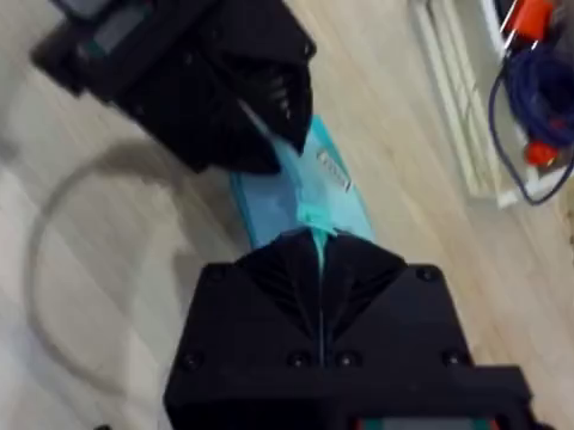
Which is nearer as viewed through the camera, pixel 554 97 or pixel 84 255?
pixel 84 255

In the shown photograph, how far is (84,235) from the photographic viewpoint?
307 mm

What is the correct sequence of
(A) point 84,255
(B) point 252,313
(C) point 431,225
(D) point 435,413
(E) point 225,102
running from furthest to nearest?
(C) point 431,225
(A) point 84,255
(E) point 225,102
(B) point 252,313
(D) point 435,413

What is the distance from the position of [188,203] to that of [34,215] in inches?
3.83

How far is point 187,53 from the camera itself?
18.7 centimetres

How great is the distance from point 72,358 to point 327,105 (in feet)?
0.84

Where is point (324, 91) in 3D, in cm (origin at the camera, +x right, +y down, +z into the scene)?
(2.9, -9.6, 33.6)

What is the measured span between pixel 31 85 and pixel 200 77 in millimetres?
162

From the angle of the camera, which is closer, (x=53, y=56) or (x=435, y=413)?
(x=435, y=413)

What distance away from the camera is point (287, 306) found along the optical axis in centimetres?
15.2

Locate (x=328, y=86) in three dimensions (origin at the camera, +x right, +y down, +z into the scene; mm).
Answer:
(32, -100, 337)

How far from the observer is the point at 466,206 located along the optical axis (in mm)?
374

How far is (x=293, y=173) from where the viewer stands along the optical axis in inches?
9.50

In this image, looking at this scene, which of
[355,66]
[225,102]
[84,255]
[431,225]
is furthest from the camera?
[431,225]

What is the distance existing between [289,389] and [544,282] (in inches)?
14.91

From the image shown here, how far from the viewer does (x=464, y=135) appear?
35.8 cm

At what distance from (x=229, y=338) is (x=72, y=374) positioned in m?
0.23

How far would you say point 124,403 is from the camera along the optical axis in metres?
0.32

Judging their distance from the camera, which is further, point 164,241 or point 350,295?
point 164,241

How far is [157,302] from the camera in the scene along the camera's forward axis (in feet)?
1.06

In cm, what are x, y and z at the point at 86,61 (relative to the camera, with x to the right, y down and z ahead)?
(-7.4, -5.7, 16.8)

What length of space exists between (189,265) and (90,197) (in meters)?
0.08

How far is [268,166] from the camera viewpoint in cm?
24.0
